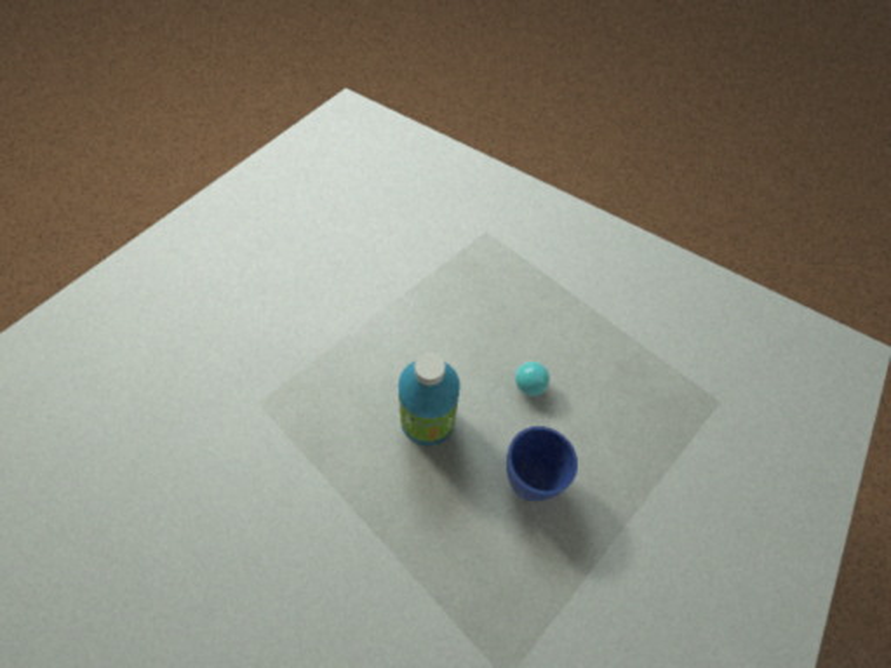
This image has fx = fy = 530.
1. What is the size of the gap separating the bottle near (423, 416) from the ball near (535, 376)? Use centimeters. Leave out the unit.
8.3
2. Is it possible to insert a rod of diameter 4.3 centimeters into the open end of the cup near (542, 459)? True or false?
True
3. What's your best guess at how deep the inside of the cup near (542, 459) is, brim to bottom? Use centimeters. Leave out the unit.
6.6
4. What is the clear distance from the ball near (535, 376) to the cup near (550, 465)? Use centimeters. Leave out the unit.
6.7
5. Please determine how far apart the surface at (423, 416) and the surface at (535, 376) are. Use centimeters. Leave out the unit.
15.8
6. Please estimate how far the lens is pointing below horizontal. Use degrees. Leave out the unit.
57
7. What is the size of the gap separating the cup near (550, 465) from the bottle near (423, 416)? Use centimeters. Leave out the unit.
7.0
